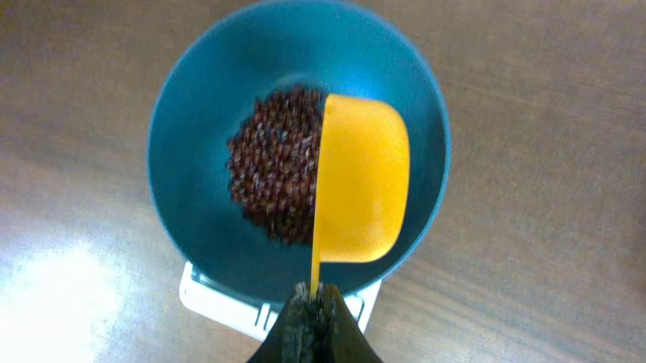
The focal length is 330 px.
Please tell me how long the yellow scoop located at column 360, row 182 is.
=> approximately 5 cm
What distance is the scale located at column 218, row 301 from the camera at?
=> approximately 27 cm
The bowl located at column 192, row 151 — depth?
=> approximately 22 cm
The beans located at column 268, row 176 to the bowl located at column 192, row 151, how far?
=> approximately 5 cm
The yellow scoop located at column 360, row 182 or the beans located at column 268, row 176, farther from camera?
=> the beans
